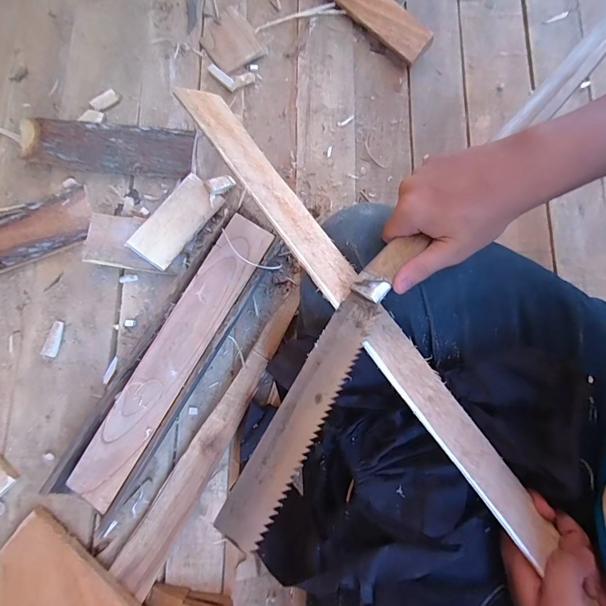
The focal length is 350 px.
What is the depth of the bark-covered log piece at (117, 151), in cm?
53.3
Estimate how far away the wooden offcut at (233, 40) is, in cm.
58.0
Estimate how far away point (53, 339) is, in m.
0.48
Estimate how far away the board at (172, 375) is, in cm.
43.3
